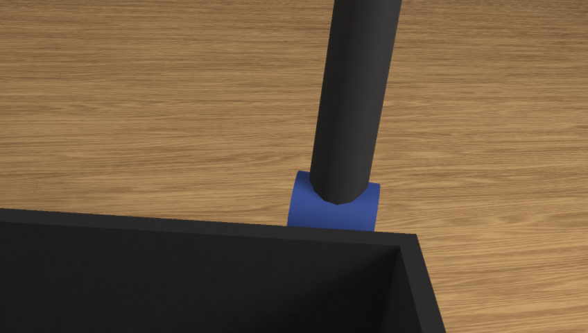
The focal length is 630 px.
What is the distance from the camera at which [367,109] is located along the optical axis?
1.404 feet

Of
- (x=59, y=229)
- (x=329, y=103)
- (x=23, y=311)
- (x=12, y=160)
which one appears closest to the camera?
(x=59, y=229)

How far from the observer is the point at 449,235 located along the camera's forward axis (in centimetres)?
74.9

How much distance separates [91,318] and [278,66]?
78.9 centimetres

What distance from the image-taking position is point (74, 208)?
0.724 metres

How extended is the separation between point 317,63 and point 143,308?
829 millimetres

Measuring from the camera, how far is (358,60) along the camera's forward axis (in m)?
0.413

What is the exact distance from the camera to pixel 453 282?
0.679 metres

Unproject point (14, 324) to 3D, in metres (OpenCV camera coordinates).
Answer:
(-0.175, 0.099, 0.394)

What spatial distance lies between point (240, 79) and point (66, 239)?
28.85 inches

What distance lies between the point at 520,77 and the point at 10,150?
899 millimetres

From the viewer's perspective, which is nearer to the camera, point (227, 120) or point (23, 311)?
point (23, 311)

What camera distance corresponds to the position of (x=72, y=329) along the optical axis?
398mm

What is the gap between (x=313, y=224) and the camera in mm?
455

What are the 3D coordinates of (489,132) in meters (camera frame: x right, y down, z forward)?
(0.309, -0.054, 0.989)

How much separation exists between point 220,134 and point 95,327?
0.526m

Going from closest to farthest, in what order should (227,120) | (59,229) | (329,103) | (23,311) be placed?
(59,229), (23,311), (329,103), (227,120)

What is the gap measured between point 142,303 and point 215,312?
45 millimetres

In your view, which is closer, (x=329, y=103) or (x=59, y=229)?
(x=59, y=229)

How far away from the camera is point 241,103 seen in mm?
990

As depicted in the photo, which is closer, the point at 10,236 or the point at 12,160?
the point at 10,236

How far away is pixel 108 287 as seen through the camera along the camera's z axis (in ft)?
1.246

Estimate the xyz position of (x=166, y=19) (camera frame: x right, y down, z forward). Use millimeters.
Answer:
(-259, -300, 1279)
